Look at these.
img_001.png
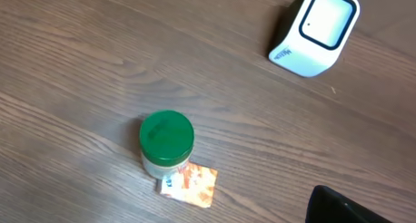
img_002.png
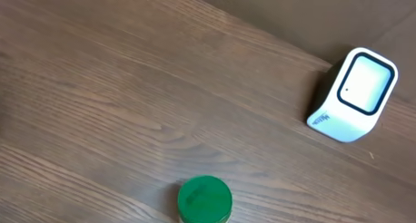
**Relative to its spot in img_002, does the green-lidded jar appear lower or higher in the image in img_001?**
higher

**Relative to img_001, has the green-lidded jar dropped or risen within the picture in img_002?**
dropped

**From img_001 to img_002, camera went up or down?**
up

